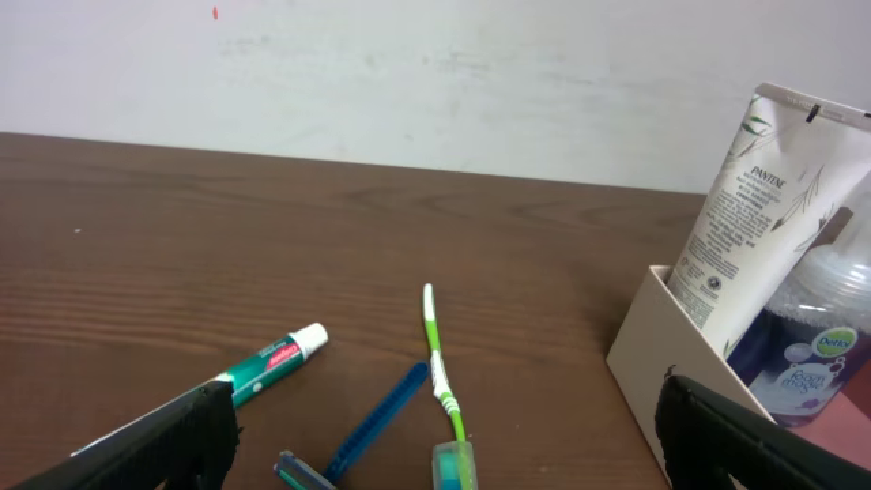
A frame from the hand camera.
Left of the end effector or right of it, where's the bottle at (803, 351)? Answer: Right
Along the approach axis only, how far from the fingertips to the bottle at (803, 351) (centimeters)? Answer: About 14.0 cm
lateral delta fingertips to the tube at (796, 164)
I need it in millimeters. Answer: Right 177 mm
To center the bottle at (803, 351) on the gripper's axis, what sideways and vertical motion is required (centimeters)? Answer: Right 22.2 cm and down 10.2 cm
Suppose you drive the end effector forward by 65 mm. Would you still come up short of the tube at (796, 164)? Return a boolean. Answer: True
